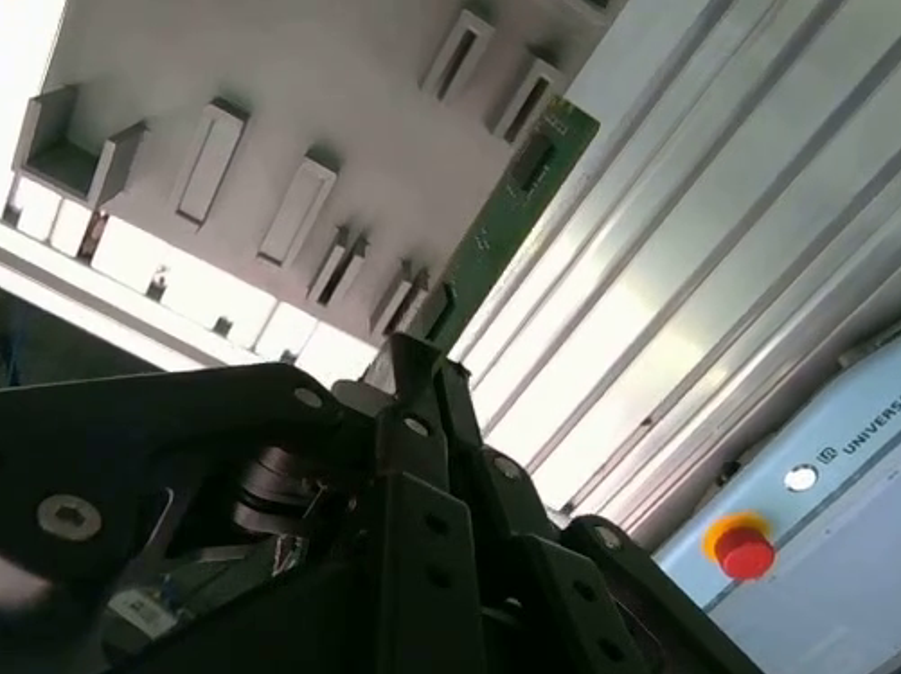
Operator: What's the distance from my viewpoint to the green board located at 563,132?
Robot: Looks like 6.0 in.
Operator: Quick question, how long is the green board located at 563,132?
Robot: I'd guess 2.3 in.
